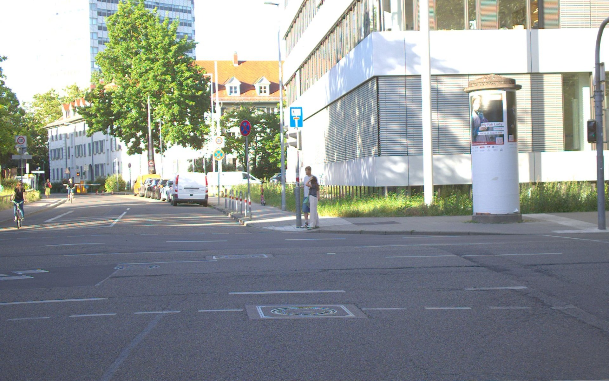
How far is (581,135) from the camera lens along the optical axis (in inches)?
2017

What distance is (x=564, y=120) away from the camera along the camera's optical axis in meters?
42.8

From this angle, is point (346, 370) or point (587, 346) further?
point (587, 346)

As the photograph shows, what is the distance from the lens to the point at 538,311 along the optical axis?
12.0m

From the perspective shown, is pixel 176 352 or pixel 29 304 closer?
pixel 176 352

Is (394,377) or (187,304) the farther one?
(187,304)

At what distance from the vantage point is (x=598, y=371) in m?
8.50

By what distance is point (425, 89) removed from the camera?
139 feet

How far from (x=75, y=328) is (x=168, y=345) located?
1737mm

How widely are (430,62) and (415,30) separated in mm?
1327

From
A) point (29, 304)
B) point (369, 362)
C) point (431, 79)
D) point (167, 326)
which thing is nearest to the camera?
point (369, 362)

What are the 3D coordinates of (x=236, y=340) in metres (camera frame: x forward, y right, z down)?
(10.10, -0.61, 1.42)

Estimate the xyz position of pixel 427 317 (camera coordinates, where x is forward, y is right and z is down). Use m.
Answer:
(11.48, 1.32, 1.37)

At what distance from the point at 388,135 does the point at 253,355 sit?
1320 inches

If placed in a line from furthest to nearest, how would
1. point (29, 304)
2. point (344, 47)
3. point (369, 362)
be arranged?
point (344, 47) → point (29, 304) → point (369, 362)

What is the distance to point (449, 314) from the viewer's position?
38.4 feet

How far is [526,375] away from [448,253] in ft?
37.4

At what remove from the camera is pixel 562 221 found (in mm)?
30986

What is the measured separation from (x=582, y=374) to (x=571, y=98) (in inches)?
1403

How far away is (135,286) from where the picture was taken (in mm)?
15097

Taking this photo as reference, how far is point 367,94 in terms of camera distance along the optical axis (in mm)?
47619

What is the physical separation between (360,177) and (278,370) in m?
41.2

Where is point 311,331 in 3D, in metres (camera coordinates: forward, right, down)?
(10.53, 0.08, 1.40)
